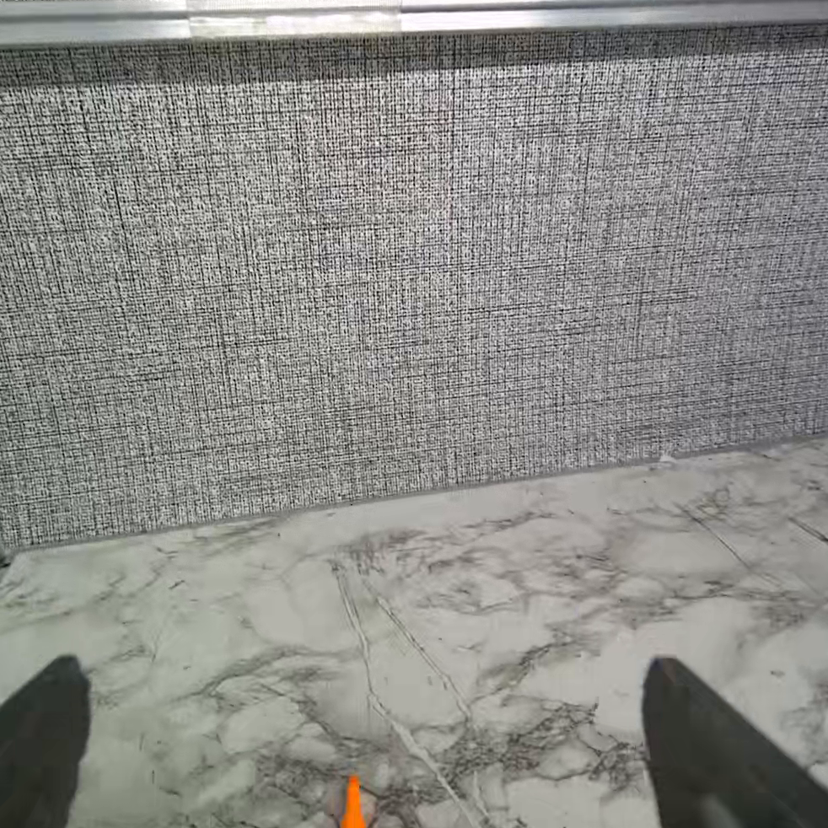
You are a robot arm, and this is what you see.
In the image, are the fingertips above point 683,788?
Yes.

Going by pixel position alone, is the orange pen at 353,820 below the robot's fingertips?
Yes.

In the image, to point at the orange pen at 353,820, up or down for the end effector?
Down.

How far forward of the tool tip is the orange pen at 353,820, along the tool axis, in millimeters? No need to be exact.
126 millimeters.

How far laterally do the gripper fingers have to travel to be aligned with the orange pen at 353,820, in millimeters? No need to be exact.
Left: 3 millimeters.

